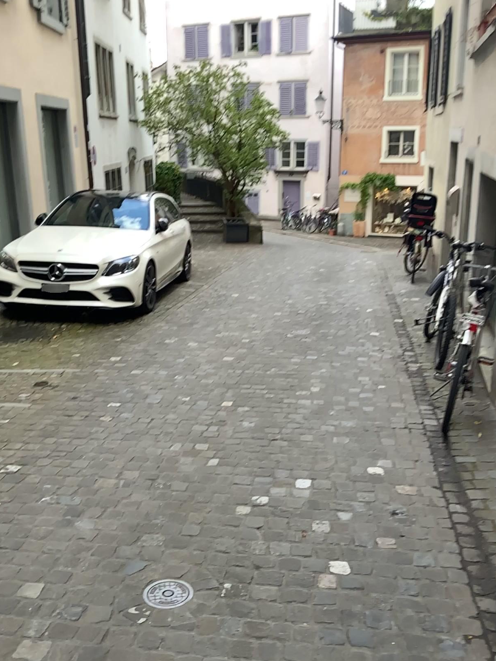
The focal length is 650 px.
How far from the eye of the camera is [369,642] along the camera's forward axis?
224 centimetres

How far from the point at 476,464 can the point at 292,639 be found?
5.67ft

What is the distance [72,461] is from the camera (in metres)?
3.65

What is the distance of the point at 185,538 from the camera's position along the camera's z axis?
2885 mm

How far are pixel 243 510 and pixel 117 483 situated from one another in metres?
0.71

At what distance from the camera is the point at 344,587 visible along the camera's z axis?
2.54 meters

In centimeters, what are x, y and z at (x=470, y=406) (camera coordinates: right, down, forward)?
(149, 51, 436)

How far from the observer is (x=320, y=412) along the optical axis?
4.44 meters

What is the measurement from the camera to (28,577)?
8.48ft

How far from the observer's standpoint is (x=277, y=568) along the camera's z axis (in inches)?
105

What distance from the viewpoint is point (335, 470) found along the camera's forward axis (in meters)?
3.56

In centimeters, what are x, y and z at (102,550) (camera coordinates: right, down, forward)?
(-61, 93, 278)

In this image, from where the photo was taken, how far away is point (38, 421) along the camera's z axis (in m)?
4.26

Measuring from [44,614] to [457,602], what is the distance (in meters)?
1.51

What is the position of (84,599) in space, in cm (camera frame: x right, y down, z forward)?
(-61, 100, 245)

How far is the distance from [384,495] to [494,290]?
180 cm
